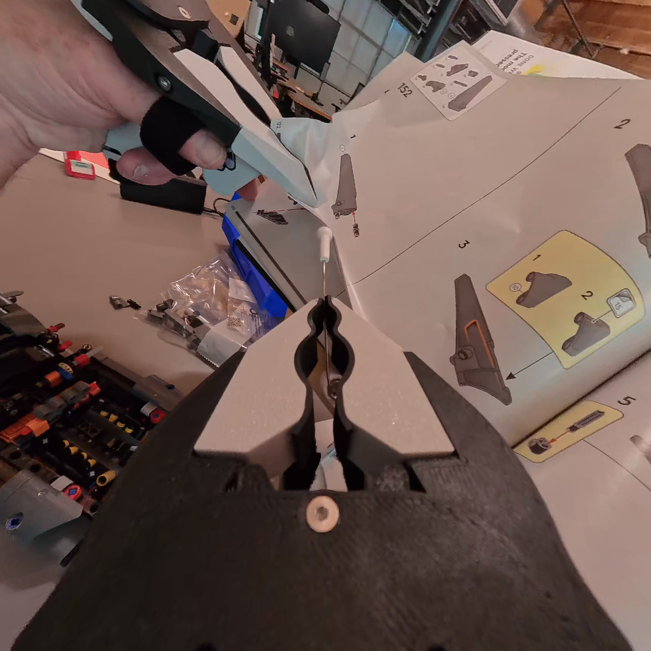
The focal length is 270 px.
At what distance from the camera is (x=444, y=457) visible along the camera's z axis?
0.208 ft

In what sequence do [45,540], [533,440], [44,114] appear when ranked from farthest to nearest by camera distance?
[45,540] → [44,114] → [533,440]

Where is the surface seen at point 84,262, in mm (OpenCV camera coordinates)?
(-301, -78, 342)

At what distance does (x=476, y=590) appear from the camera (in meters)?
0.041

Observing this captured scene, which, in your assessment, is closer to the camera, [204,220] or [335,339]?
[335,339]

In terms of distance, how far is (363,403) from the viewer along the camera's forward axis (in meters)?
0.076

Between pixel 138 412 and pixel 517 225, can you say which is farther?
pixel 138 412

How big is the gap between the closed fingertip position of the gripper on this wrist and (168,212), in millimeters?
476

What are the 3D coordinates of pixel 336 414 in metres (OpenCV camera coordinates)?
(0.003, 0.025, 0.076)

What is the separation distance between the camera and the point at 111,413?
0.728 feet

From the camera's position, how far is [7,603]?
0.531 ft

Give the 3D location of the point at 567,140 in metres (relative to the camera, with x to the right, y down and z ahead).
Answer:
(0.142, -0.108, 0.160)

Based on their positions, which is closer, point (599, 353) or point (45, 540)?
point (599, 353)

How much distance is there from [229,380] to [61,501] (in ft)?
0.588

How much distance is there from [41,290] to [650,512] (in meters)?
0.466

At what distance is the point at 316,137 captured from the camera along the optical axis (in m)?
0.180

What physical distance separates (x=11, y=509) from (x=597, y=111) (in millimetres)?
409

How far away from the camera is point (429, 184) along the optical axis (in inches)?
7.13

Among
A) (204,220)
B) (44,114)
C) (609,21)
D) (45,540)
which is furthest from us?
(609,21)

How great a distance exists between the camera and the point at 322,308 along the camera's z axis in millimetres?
125

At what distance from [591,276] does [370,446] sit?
0.476ft

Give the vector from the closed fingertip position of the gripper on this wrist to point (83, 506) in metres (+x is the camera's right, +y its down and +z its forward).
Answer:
(-0.163, 0.136, 0.031)

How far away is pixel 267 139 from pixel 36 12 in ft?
0.372

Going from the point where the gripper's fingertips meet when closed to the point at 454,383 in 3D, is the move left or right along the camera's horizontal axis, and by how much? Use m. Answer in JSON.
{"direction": "right", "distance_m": 0.061}

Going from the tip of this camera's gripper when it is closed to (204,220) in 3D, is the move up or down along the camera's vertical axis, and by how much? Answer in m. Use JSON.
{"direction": "up", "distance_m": 0.185}

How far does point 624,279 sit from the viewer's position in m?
0.129
